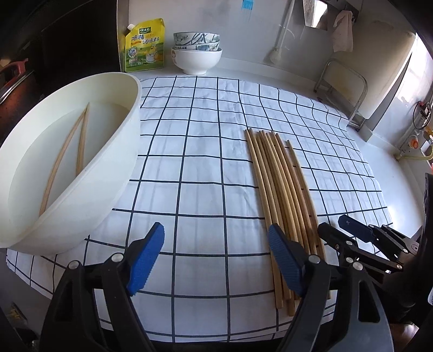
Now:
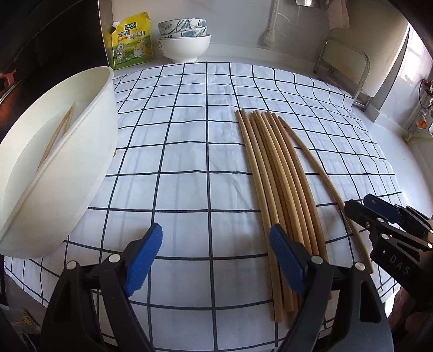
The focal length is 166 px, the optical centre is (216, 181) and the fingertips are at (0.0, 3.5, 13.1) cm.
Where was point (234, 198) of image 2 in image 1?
[244, 207]
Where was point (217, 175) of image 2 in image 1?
[230, 187]
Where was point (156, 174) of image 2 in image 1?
[177, 183]
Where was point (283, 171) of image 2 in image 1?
[283, 186]
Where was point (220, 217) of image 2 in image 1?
[233, 222]
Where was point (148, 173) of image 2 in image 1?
[170, 181]
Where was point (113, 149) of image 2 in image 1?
[136, 156]
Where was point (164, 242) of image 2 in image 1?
[187, 241]
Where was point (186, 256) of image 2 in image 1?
[205, 253]
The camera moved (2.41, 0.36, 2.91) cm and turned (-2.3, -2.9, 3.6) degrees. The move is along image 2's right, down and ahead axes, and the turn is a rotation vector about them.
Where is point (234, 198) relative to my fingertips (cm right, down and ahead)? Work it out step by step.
Same point in image 1: (244, 207)
Lens distortion: small
Without the rotation = (244, 207) rotated by (2.3, 2.9, -3.6) degrees = (254, 198)
Shift in x = 254 - 234 = 20 px
Pixels from centre = 254 - 216 = 38 px
Depth = (focal length * move right - pixels from centre * move ahead) / shift = (166 * 2.41 - 38 * 2.91) / 20 = (400.06 - 110.58) / 20 = 289.48 / 20 = 14.5 cm
Right of the camera = (x - centre x) * depth / focal length = (234 - 216) * 14.5 / 166 = 1.6 cm
Down from the camera = (y - centre y) * depth / focal length = (198 - 181) * 14.5 / 166 = 1.5 cm
Offset = (right, down, depth) - fingertips = (1.6, 1.5, 14.5) - (0.0, 3.5, 13.1) = (1.6, -2.0, 1.4) cm
Would closing now pinch that exact spot? no
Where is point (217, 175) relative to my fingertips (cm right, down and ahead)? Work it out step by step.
Same point in image 1: (230, 187)
Lens distortion: small
Without the rotation = (230, 187) rotated by (2.3, 2.9, -3.6) degrees = (239, 179)
Shift in x = 239 - 217 = 22 px
Pixels from centre = 239 - 216 = 23 px
Depth = (focal length * move right - pixels from centre * move ahead) / shift = (166 * 2.41 - 23 * 2.91) / 22 = (400.06 - 66.93) / 22 = 333.13 / 22 = 15.1 cm
Right of the camera = (x - centre x) * depth / focal length = (217 - 216) * 15.1 / 166 = 0.1 cm
Down from the camera = (y - centre y) * depth / focal length = (175 - 181) * 15.1 / 166 = -0.5 cm
Offset = (right, down, depth) - fingertips = (0.1, -0.5, 15.1) - (0.0, 3.5, 13.1) = (0.1, -4.0, 2.0) cm
Would closing now pinch that exact spot? no
